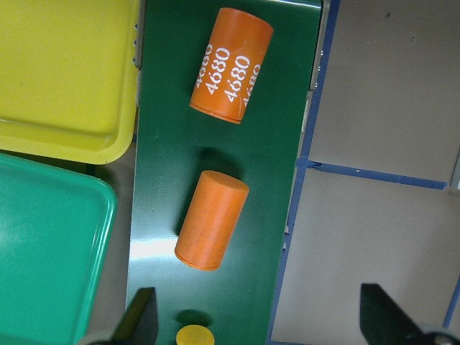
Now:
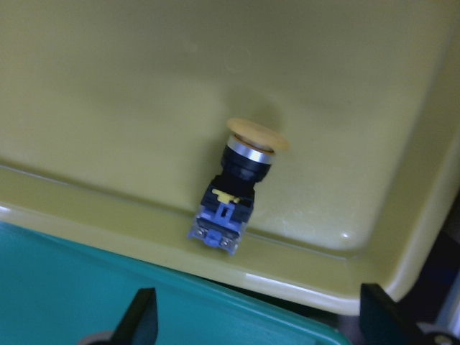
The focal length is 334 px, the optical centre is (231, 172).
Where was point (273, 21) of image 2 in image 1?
out of view
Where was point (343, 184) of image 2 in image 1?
[93, 87]
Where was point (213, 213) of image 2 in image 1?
out of view
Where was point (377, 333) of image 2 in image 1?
on the gripper
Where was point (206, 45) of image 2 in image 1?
out of view
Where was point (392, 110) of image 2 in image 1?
[111, 39]
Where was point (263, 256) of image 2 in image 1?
[45, 135]
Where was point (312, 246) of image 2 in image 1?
[83, 130]
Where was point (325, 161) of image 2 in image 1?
[79, 73]
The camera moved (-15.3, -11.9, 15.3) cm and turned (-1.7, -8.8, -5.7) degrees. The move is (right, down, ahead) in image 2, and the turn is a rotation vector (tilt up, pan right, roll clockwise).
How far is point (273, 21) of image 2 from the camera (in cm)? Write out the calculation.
In image 1: out of view, so can't triangulate
Depth ≈ 19.6 cm
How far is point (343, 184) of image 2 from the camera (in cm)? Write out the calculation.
In image 1: (93, 87)
Lens distortion: small
Without the rotation = (93, 87) rotated by (1.7, 8.8, 5.7) degrees = (158, 70)
Disparity in x = 158 − 343 = -185 px
Pixels from centre = 158 − 231 = -73 px
Depth = (focal length × move right − pixels from centre × move ahead) ÷ disparity = (334 × (-15.3) − (-73) × 15.3) ÷ (-185) = (-5110.2 − (-1116.9)) ÷ (-185) = -3993.3 ÷ (-185) = 21.6 cm
